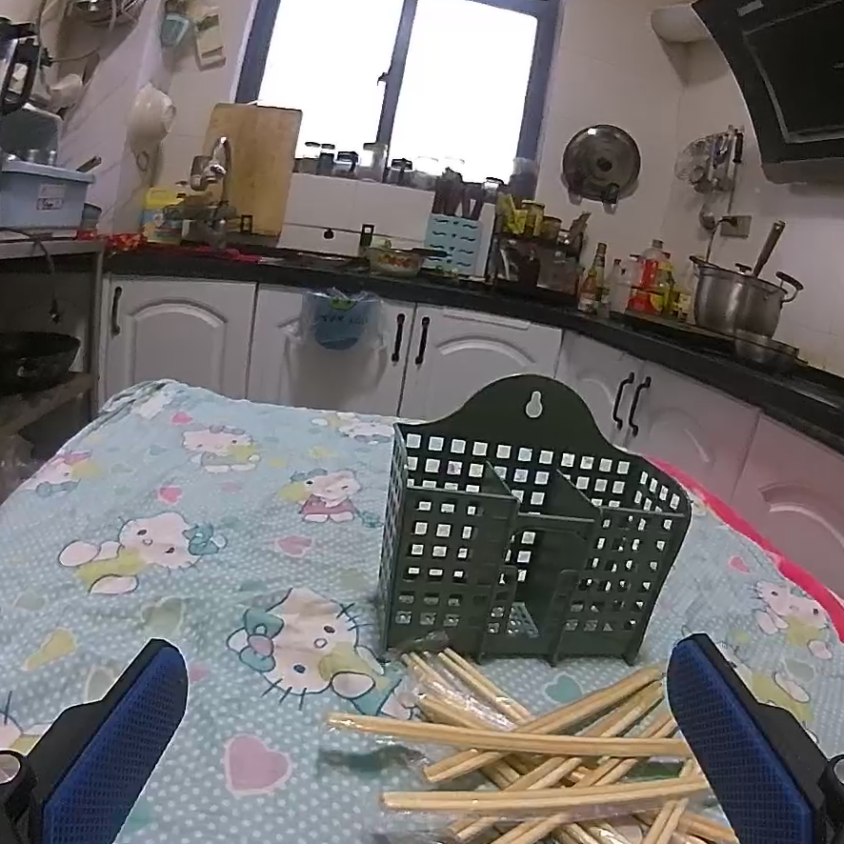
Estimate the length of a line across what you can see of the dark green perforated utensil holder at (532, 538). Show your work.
True size: about 17.3 cm
Edge pixels: (522, 656), (554, 380)
Apparent size = sqrt((554 - 522)^2 + (656 - 380)^2) = 278 px
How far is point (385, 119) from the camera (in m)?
1.804
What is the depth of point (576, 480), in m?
0.385
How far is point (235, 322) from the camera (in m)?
1.394
